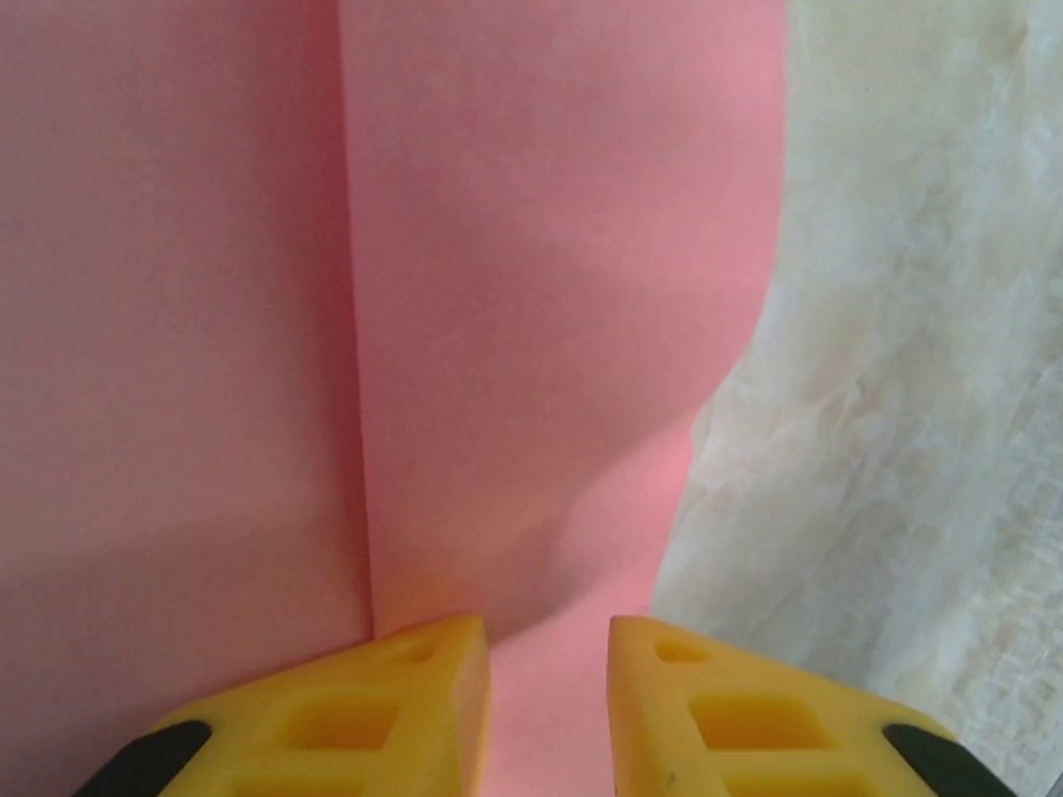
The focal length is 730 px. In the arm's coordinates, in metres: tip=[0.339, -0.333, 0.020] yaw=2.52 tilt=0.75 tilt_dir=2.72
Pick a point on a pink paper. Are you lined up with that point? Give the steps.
Pink paper: at (564, 95)
Where the gripper would land if lowered vertically: (531, 639)
Error right in the image: about 0.005 m
Error up in the image: about 0.067 m
Image right, in the arm's axes = (cos(yaw), sin(yaw)) = (cos(2.52), sin(2.52)) = (-0.813, 0.582)
Image up, in the arm's axes = (-sin(yaw), cos(yaw)) = (-0.582, -0.813)
Move = error right * image right + error up * image up = 0.005 * (-0.813, 0.582) + 0.067 * (-0.582, -0.813) = (-0.043, -0.052) m
Goal = tip + move = (0.339, -0.333) + (-0.043, -0.052) = (0.296, -0.385) m
Distance to move = sqrt((-0.043)^2 + (-0.052)^2) = 0.067 m
Lined up (within 0.02 m)? 0.067 >= 0.02, so no
